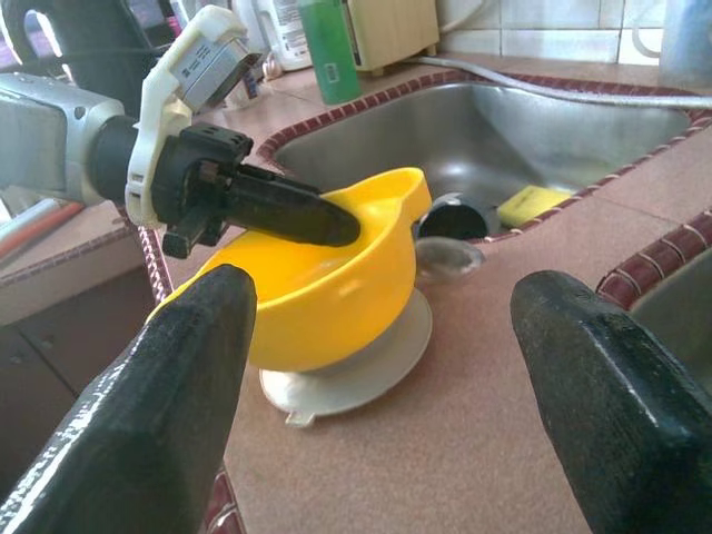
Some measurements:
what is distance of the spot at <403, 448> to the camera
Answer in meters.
Somewhere near 0.186 m.

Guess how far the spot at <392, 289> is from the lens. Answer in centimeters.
The spot at <392, 289> sits about 18.7 cm away.

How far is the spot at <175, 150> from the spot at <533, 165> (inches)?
approx 19.8 in

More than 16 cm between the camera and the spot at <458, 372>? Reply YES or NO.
YES

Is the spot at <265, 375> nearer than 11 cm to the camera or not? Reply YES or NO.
NO

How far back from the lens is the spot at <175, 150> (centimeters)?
I'd say 22.3 cm.

